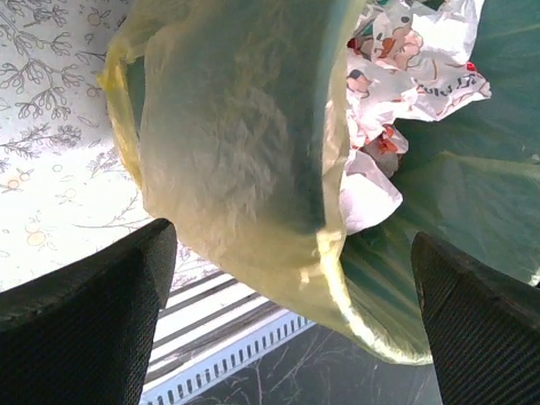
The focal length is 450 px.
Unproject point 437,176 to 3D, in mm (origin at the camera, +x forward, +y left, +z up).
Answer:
(324, -125, 19)

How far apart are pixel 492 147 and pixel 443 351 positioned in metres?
0.232

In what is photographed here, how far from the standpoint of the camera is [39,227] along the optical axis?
0.358 meters

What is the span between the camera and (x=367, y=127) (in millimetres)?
263

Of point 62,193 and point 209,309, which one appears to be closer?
point 62,193

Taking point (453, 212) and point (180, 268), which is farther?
point (180, 268)

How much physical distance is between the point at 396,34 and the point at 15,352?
0.856 feet

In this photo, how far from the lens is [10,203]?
0.343m

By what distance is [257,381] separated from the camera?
21.97 inches

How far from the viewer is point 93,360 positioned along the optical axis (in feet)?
0.316

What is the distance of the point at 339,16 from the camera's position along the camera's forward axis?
0.126m

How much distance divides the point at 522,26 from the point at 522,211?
0.121 meters

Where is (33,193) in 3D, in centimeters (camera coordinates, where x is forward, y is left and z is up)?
(35.0, 18.1, 0.7)

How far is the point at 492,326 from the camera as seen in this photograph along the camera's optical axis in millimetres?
87

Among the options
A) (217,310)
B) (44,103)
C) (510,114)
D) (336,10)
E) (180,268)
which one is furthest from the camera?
(217,310)

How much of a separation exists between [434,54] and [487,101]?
0.063 meters

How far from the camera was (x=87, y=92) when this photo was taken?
354 mm

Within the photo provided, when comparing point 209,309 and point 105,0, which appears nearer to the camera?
point 105,0

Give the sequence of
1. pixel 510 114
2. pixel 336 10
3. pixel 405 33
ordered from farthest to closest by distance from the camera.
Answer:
pixel 510 114, pixel 405 33, pixel 336 10

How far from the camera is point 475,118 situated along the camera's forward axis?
314 mm

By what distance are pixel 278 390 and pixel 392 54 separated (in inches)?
18.37

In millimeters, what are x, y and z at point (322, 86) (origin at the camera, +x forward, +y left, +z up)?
(128, -15, 34)

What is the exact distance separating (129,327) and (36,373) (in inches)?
1.57
